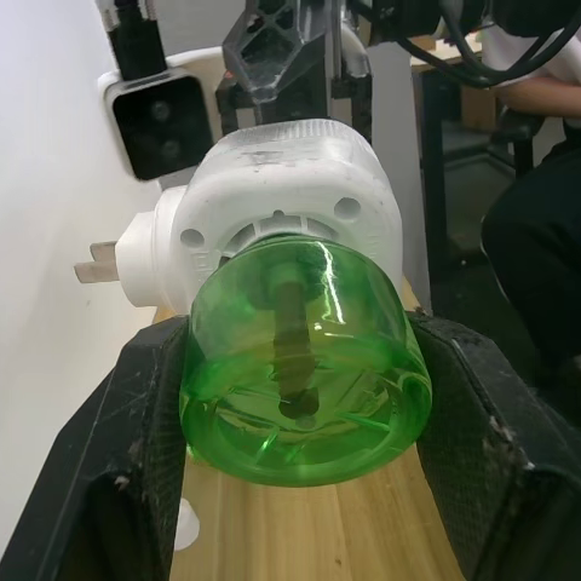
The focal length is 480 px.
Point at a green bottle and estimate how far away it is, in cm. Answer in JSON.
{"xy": [306, 387], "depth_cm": 7.6}
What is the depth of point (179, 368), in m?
0.08
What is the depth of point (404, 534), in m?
0.26
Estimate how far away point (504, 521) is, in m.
0.06
